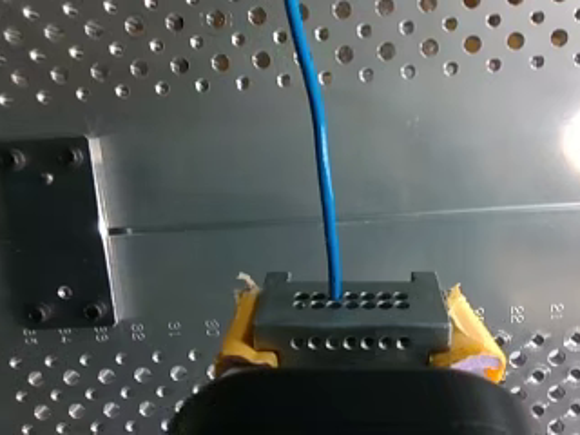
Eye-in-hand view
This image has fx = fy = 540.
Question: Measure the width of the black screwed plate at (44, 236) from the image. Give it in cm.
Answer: 5.2 centimeters.

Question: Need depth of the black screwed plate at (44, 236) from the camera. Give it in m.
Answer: 0.282 meters.

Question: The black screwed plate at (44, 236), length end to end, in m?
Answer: 0.096 meters.

